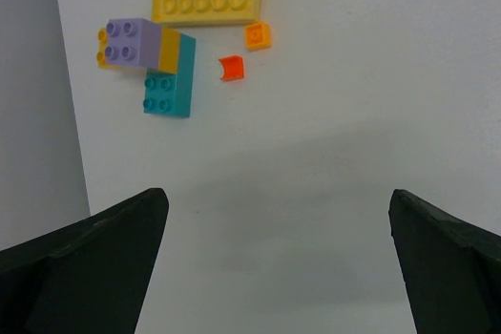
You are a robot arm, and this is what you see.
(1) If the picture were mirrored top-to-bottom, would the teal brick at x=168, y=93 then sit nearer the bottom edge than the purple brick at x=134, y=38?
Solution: no
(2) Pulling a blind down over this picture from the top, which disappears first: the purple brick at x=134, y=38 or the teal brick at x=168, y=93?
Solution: the purple brick
